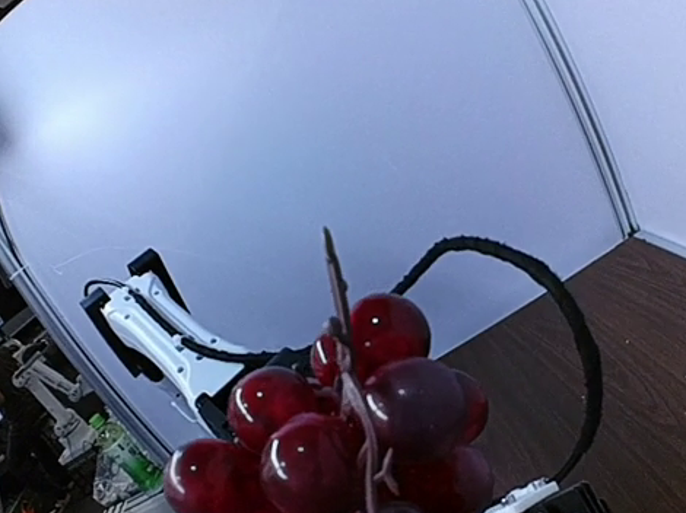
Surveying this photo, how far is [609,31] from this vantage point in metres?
0.62

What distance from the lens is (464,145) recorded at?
2.631ft

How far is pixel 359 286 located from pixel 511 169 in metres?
0.33

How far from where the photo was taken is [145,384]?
86.6 cm

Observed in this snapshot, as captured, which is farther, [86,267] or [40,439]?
[40,439]

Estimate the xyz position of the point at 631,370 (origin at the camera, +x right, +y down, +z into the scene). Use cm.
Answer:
(36.4, 14.3, 54.1)

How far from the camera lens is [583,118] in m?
0.80

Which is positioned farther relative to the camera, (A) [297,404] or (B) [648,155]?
(B) [648,155]

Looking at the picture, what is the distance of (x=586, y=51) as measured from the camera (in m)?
0.70

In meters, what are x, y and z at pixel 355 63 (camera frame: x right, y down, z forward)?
(0.015, -0.311, 0.757)

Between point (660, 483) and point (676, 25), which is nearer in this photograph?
point (660, 483)

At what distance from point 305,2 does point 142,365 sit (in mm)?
593

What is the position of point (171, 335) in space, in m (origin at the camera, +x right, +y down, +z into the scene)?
(-0.137, 0.062, 0.376)

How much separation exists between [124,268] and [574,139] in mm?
829

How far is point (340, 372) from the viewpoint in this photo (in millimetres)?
93

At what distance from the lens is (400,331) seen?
9.6 cm

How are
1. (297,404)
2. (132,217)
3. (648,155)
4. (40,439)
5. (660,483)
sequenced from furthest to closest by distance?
1. (40,439)
2. (132,217)
3. (648,155)
4. (660,483)
5. (297,404)

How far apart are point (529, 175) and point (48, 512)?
4153 millimetres

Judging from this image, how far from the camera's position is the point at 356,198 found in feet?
2.66

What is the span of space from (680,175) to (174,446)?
1.03m

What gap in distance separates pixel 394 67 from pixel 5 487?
4124mm

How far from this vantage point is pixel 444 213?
2.712 ft

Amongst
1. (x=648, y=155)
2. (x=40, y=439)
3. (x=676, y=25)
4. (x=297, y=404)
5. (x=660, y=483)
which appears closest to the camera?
(x=297, y=404)
